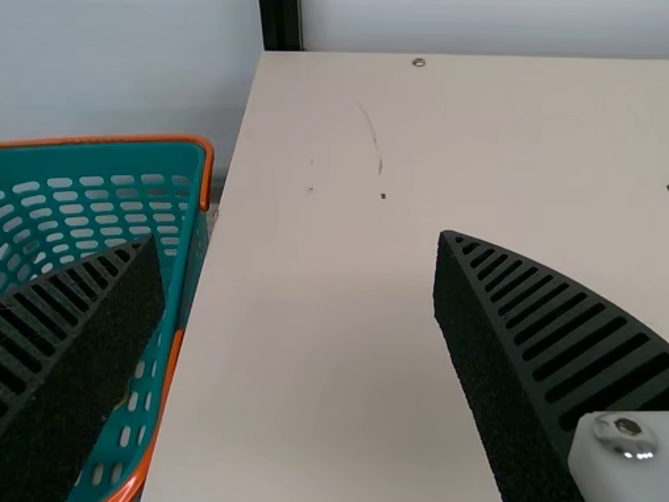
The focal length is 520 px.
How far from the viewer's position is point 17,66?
64.1 centimetres

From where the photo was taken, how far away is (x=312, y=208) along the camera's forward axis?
40.0 cm

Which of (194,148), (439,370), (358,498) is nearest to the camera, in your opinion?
(358,498)

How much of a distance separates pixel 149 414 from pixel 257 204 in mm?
171

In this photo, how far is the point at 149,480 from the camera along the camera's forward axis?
27.3 cm

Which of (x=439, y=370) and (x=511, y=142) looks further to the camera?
(x=511, y=142)

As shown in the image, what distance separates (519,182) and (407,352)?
0.614ft

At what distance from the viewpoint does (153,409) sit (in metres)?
0.31

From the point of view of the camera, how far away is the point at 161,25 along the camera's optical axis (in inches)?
23.41

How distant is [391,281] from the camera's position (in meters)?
0.36

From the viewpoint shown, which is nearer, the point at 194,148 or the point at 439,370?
the point at 439,370

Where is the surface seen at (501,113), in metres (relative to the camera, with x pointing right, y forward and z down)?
(0.156, 0.479, -0.129)

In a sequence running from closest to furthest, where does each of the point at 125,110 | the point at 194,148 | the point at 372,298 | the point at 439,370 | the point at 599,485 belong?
the point at 599,485 → the point at 439,370 → the point at 372,298 → the point at 194,148 → the point at 125,110

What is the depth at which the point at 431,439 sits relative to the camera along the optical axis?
0.29 meters

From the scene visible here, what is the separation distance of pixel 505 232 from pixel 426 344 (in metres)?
0.12

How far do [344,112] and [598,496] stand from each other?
1.470ft

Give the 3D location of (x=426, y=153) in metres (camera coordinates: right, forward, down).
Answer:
(0.079, 0.442, -0.084)

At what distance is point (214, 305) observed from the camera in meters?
0.34

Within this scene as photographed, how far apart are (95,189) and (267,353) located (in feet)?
1.18

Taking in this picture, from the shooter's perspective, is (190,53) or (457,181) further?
(190,53)

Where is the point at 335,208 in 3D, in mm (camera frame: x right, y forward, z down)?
(1, 400, -33)

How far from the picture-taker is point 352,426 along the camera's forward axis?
0.955ft

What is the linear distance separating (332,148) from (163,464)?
11.04 inches
